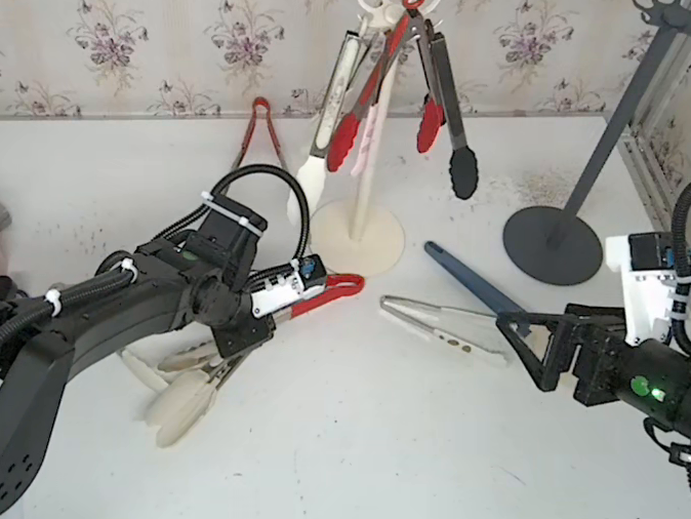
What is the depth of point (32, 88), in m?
1.23
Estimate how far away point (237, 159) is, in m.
1.18
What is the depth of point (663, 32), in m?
0.78
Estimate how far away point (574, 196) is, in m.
1.00
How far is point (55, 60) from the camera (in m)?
1.18
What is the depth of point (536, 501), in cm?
85.2
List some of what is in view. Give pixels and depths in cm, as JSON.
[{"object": "dark grey utensil rack stand", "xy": [535, 239], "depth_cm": 110.4}]
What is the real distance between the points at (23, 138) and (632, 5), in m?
0.91
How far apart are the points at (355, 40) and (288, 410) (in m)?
0.46
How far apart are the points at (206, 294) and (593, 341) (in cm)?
33.1
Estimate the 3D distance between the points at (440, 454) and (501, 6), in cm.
65.7
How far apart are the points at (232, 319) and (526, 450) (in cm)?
39.2
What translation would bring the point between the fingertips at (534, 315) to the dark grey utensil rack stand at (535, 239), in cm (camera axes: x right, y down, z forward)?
14.6, -4.4, 40.2
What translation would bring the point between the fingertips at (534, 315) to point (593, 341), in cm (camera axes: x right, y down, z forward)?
1.0, 0.3, -10.2
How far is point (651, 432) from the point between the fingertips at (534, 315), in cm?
13.9
